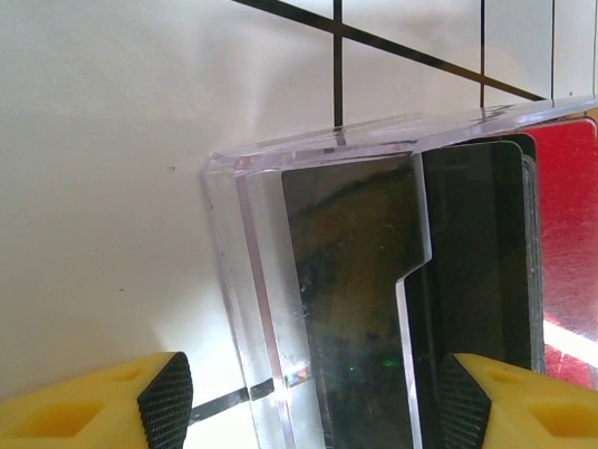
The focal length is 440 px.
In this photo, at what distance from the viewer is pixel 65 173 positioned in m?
0.083

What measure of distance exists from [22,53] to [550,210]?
12.9 centimetres

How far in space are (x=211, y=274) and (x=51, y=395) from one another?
1.63 inches

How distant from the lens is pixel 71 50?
0.082 meters

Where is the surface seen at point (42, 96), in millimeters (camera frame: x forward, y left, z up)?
(79, 46, 23)

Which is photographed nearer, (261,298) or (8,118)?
(8,118)

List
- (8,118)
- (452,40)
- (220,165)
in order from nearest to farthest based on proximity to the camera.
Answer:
(8,118) < (220,165) < (452,40)

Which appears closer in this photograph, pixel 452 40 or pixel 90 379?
pixel 90 379

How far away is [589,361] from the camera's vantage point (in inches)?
5.17

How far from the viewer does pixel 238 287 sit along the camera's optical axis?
112 millimetres

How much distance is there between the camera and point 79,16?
3.23 inches

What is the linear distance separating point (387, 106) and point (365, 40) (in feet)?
0.076

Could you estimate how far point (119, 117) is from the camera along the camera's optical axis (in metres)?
0.089

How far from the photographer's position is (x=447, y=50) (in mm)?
175

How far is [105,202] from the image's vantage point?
0.288ft

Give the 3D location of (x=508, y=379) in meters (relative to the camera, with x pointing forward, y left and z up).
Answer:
(0.077, -0.037, -0.027)

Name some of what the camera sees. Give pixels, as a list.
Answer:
- clear rack (257, 278)
